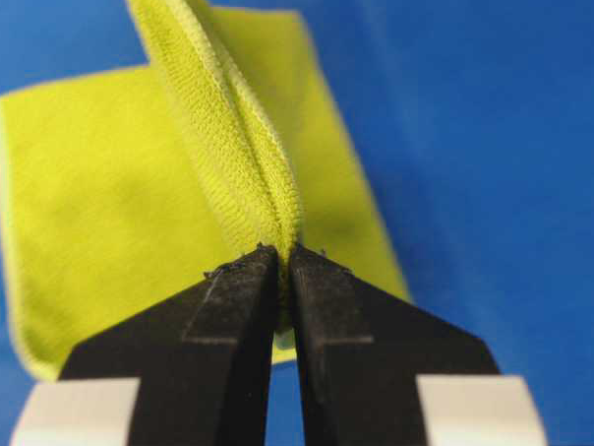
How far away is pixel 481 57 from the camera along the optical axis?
0.336 metres

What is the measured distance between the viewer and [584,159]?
1.047 feet

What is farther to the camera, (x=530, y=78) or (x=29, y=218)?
(x=530, y=78)

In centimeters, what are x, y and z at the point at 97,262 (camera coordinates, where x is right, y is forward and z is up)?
(-8.3, 26.6, -1.6)

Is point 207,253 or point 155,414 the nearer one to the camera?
point 155,414

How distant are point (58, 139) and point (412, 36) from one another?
0.607ft

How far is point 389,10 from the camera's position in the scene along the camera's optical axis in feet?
1.123

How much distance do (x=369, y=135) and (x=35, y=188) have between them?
0.511 feet

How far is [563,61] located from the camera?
1.115 ft

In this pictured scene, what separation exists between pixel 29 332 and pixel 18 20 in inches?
6.50

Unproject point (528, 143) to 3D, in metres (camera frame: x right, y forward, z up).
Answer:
(0.115, 0.320, 0.040)

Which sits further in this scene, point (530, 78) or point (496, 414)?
point (530, 78)

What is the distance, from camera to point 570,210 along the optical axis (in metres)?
0.308

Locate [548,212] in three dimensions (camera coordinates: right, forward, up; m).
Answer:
(0.120, 0.307, 0.005)

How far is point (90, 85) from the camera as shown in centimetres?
29.9

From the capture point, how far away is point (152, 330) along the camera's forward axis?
0.090 metres

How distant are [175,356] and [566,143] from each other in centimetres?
28.9

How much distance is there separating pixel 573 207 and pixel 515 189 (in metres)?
0.029

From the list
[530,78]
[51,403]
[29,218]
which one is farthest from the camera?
[530,78]

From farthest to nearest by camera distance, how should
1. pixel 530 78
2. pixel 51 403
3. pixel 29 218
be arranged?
pixel 530 78, pixel 29 218, pixel 51 403

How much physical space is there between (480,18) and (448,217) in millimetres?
119

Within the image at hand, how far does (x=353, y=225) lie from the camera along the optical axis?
0.947ft

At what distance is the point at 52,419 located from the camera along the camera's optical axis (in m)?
0.071
